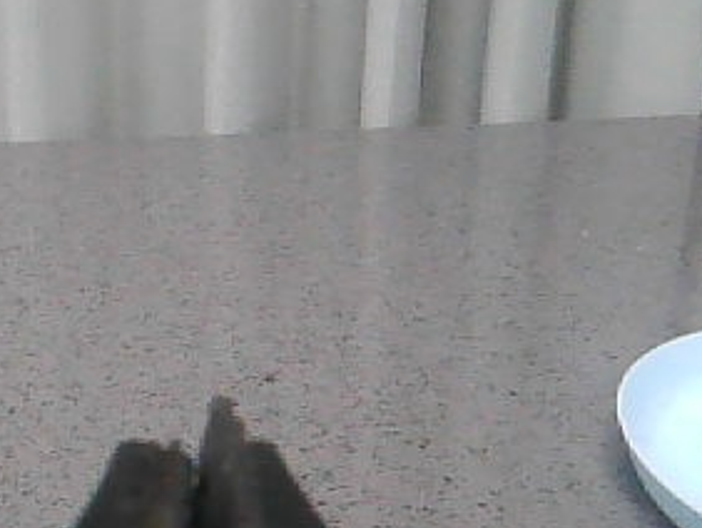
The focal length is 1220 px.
The image puts point (x=496, y=115) at a depth of 86.1 cm.
Measured from the camera, point (x=645, y=85) is 87.9 cm away.
Along the camera's viewing axis, point (x=304, y=422) is 47.2 cm out.
The z-distance from the camera to point (x=73, y=417) is 46.7 cm.
